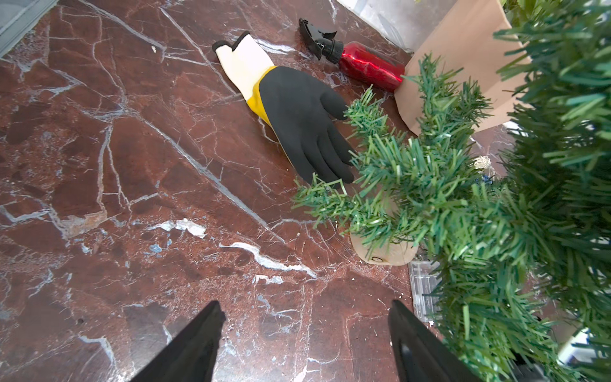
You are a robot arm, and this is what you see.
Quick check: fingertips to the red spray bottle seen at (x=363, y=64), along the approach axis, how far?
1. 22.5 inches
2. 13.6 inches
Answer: 2
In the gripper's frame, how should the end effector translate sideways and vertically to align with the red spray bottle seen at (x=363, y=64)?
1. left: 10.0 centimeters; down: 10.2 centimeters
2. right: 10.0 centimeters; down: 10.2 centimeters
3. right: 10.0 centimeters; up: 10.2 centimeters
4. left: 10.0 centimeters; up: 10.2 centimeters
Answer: 3
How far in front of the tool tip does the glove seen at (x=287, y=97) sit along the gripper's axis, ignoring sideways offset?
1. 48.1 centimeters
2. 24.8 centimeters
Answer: 2
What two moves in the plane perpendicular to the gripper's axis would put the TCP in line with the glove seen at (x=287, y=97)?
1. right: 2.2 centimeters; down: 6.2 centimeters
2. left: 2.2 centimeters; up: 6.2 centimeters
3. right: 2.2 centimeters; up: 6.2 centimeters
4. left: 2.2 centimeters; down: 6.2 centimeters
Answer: 2
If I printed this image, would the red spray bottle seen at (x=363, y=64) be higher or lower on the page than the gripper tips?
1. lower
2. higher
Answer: 2
